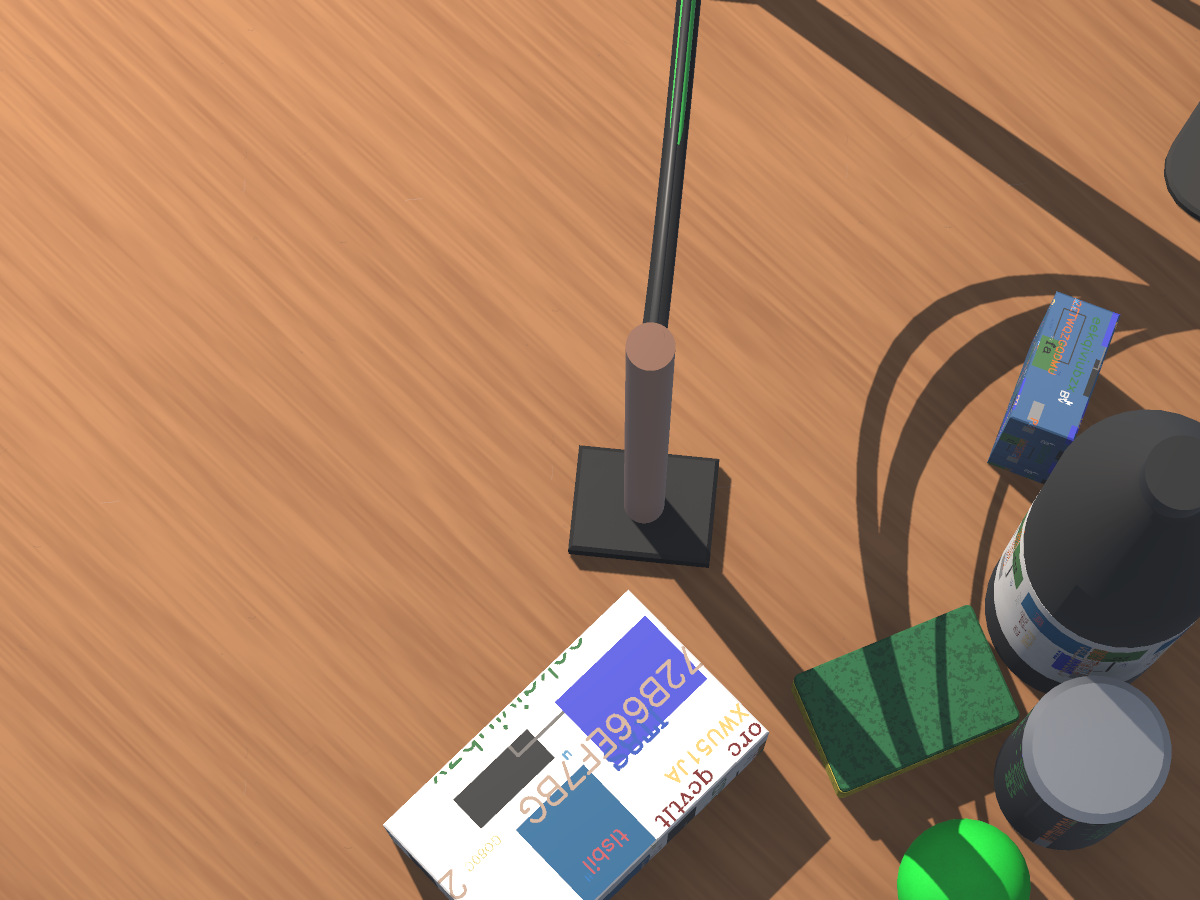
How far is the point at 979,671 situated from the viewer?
1572 millimetres

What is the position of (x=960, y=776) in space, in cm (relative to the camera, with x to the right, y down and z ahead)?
(17.2, 15.6, 159.2)

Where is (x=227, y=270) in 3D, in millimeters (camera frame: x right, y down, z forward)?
(-184, -89, 1649)

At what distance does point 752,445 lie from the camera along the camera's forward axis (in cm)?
162.8

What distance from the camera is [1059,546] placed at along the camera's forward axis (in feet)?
4.515

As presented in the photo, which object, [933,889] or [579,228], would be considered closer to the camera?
[933,889]

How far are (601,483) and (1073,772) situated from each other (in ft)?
0.917

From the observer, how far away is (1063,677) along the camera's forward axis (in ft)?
5.076

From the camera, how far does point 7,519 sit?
1.622 meters

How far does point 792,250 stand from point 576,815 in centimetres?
31.1

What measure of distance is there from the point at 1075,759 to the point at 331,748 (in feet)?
1.182

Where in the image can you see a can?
(1082, 763)

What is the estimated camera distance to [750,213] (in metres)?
1.654

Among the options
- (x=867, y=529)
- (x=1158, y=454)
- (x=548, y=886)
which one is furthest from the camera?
(x=867, y=529)

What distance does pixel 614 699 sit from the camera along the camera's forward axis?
5.045ft

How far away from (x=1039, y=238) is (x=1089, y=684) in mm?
270

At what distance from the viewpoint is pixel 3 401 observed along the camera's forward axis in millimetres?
1635

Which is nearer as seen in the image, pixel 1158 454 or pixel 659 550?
pixel 1158 454
